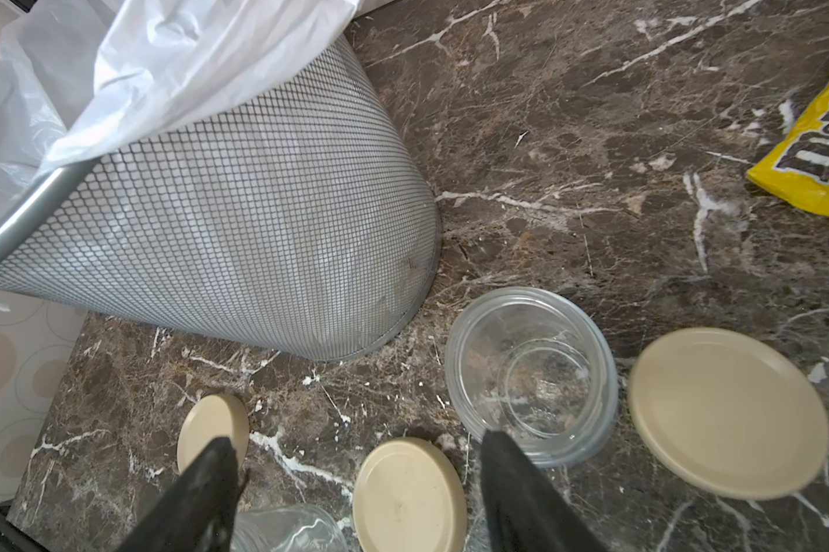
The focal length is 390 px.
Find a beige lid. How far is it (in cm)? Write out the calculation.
Position in the image: (727, 412)
Edges: (694, 484), (764, 344)
Size in the image = √((764 - 694)² + (484 - 344)²) = 157 px
Actual size ≈ 8.1 cm
Depth = focal length · actual size / size in the image = 390 · 8.1 / 157 = 20.1 cm
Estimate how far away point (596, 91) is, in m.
0.344
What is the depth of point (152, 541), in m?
0.063
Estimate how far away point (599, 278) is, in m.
0.286
